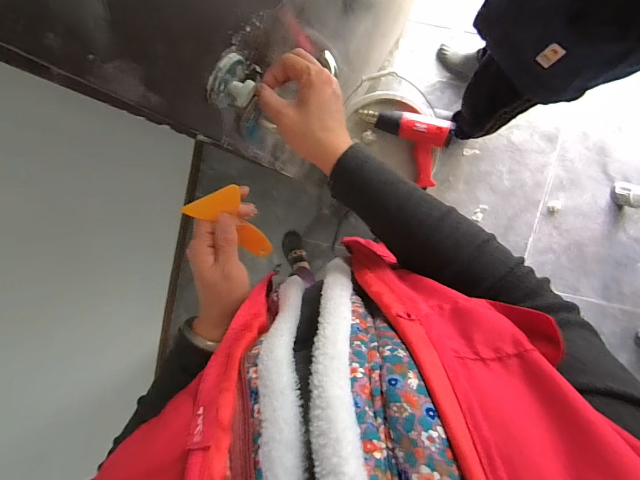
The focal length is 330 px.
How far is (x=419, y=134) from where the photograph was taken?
0.989m

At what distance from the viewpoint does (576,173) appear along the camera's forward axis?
1.476m

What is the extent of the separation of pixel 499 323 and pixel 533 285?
0.286 ft

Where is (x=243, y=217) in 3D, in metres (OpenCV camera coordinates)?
(-0.082, -0.024, 0.355)

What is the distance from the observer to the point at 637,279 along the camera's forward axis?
1446 millimetres

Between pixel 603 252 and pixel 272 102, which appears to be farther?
pixel 603 252

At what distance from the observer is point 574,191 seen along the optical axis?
1.496m

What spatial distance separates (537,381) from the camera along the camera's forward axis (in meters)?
0.184

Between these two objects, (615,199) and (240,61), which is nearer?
(240,61)

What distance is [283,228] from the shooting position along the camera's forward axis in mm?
1746

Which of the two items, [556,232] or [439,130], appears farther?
[556,232]

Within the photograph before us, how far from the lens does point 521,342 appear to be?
0.680 ft

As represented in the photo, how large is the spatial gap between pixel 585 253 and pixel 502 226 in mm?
387

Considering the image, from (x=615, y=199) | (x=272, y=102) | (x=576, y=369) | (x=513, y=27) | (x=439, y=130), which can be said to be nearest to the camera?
(x=576, y=369)

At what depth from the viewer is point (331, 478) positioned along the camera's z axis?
151 mm

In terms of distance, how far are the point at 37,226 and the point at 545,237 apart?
182.5 cm

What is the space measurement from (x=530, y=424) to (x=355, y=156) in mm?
253

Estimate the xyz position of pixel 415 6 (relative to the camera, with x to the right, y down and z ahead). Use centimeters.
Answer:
(41.4, -100.5, 138.8)

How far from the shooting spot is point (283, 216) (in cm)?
173.0

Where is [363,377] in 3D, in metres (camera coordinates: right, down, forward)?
(0.027, 0.083, 0.196)

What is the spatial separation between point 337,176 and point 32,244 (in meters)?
0.551

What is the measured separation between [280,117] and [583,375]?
1.074 ft

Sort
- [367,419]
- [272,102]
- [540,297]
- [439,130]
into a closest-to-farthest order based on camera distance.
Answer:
[367,419] < [540,297] < [272,102] < [439,130]
